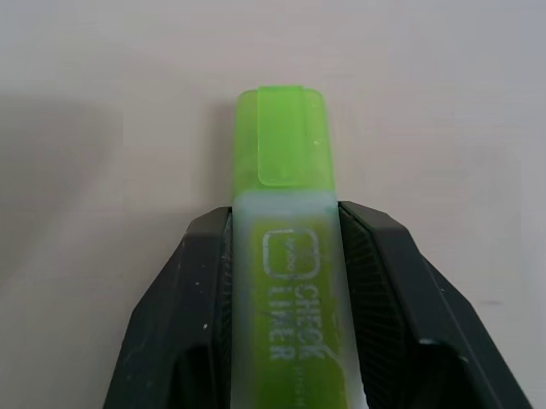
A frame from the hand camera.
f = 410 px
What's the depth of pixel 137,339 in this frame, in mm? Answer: 59 mm
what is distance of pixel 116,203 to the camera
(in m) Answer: 0.104 m
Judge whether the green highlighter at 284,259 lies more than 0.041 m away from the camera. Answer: yep
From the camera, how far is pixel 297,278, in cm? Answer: 8.1 cm
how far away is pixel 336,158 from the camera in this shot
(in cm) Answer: 11.7 cm
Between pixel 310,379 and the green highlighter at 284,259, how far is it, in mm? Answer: 23 mm
